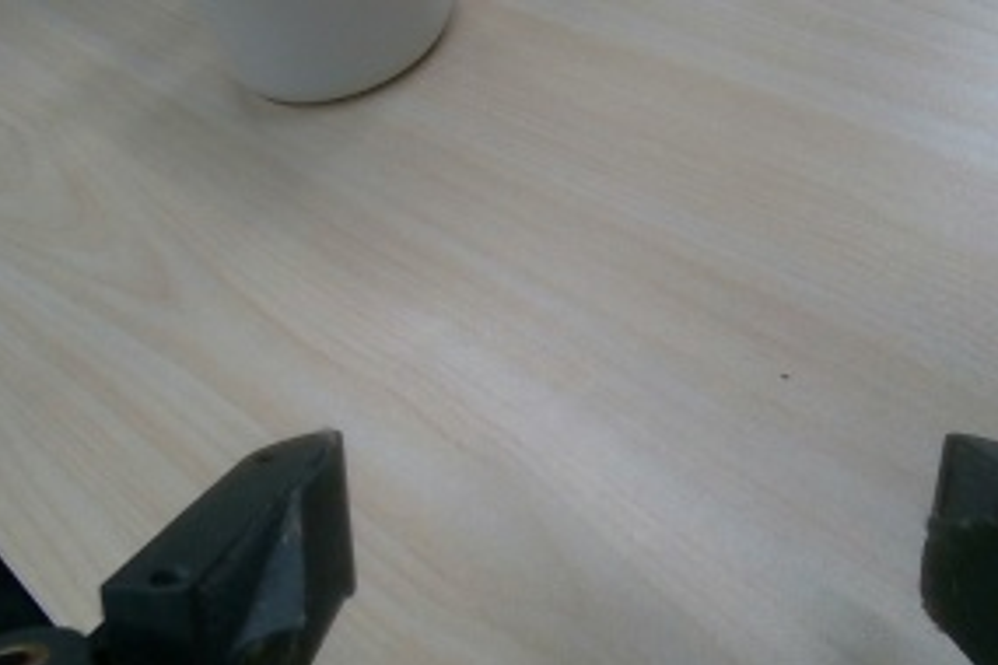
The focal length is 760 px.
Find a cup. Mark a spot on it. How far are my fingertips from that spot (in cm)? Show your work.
Where the fingertips would meet: at (625, 478), depth ≈ 11.2 cm
Cup: at (313, 50), depth ≈ 20.1 cm
Ahead = object depth - fingertip depth = 20.1 - 11.2 = 8.9 cm
Right of the fingertips ≈ -7.6 cm
Down from the fingertips ≈ -10.7 cm
Distance = √(ahead² + right² + down²) = √(8.9² + (-7.6)² + (-10.7)²) = 15.9 cm
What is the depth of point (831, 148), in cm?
17.7
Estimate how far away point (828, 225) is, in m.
0.165
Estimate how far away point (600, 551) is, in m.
0.137
